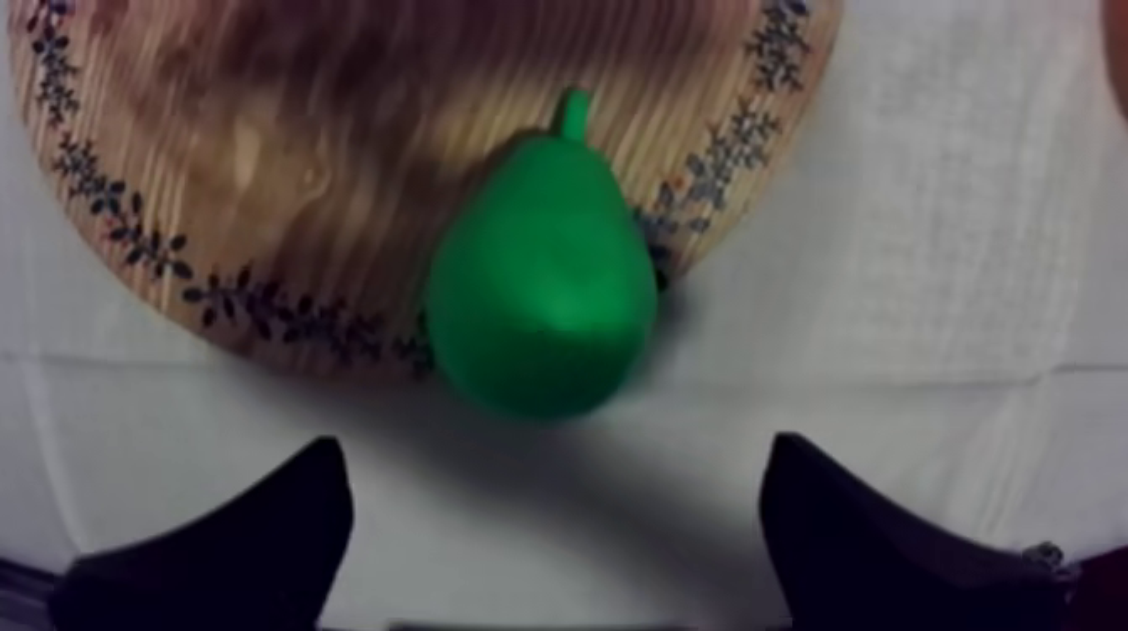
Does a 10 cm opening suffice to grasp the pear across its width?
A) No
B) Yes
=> B
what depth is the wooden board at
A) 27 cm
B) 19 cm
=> B
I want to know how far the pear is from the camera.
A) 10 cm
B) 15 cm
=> B
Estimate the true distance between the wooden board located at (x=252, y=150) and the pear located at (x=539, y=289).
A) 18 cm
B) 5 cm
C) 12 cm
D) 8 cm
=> C
